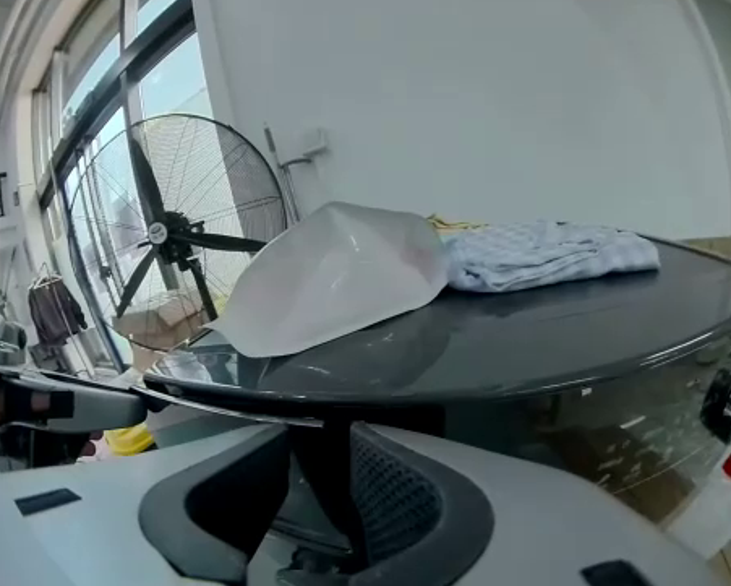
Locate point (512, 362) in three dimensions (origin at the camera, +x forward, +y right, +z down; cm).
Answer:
(10.6, 6.9, 3.1)

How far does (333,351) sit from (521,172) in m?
0.85

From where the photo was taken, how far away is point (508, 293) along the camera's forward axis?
0.589 feet

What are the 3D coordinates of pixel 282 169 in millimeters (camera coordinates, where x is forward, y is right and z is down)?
(759, -271, -427)

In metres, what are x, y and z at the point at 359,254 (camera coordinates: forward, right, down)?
(0.172, -0.004, -0.027)

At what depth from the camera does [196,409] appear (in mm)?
119

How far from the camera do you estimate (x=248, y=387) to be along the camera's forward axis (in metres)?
0.12

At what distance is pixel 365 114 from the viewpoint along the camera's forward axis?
0.70m

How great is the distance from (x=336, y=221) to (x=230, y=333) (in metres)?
0.10

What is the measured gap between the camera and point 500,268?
178 mm

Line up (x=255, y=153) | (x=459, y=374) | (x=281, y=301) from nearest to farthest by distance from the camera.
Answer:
(x=459, y=374) < (x=281, y=301) < (x=255, y=153)

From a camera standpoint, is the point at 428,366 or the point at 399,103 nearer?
the point at 428,366

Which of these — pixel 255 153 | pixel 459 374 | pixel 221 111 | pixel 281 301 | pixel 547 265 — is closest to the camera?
pixel 459 374

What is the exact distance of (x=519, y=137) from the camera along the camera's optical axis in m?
0.66

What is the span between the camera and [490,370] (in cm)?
10.4

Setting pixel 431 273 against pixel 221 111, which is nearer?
pixel 431 273

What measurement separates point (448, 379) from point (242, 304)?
0.12m

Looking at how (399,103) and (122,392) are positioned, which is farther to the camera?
(399,103)

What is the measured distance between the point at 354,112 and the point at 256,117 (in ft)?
1.16

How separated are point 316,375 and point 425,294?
0.11 metres

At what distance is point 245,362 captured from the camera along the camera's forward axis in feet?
0.46

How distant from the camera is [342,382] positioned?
0.12 m

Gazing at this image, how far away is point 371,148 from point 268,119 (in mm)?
390
